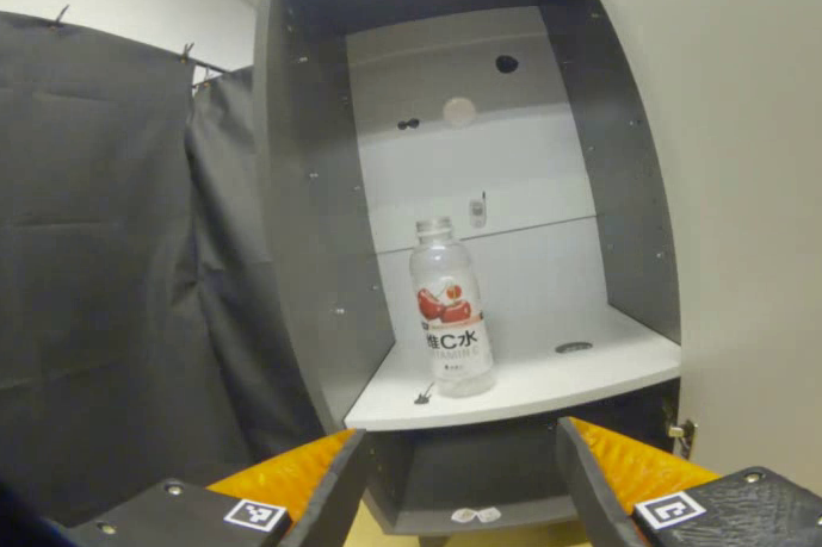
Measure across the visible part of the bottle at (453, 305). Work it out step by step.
Real span: about 6.2 cm
Edges: (420, 313), (481, 300)
Apparent span = sqrt((481 - 420)^2 + (313 - 300)^2) = 62 px
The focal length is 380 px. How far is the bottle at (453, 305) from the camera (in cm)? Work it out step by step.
Distance from the camera = focal length * real span / apparent span = 380 * 6.2 / 62 = 38.0 cm
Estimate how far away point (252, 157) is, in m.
1.057
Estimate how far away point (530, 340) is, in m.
0.523
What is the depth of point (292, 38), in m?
0.391
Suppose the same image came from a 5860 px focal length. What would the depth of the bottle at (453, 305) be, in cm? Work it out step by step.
Distance from the camera = focal length * real span / apparent span = 5860 * 6.2 / 62 = 586.0 cm
